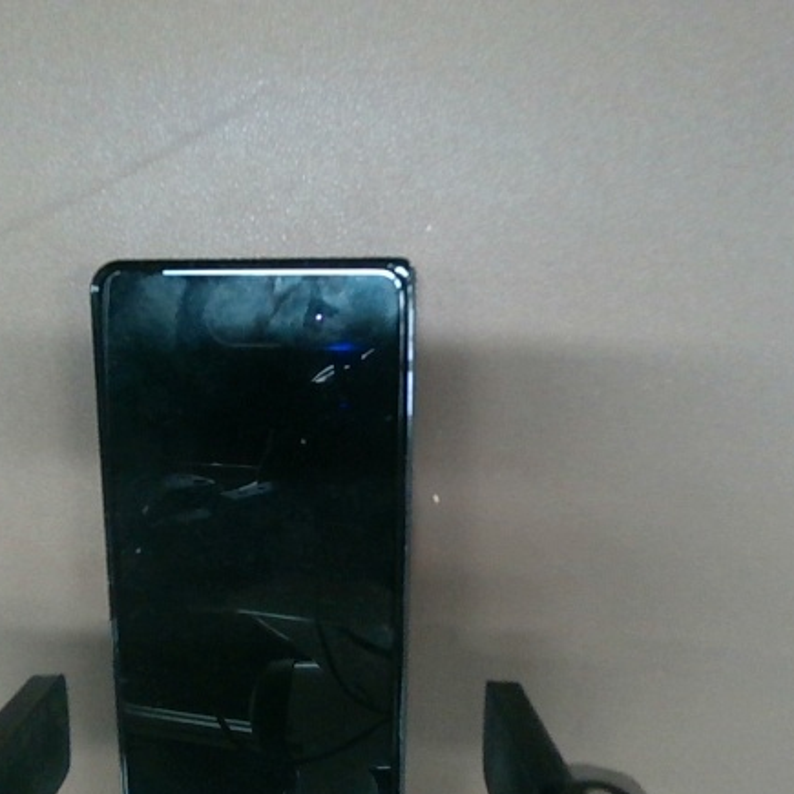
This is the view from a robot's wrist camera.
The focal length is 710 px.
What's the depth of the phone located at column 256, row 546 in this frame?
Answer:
16.3 centimetres.
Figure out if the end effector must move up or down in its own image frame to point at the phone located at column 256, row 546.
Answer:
Up.
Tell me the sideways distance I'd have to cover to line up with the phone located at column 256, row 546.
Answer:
0.6 centimetres to the left.
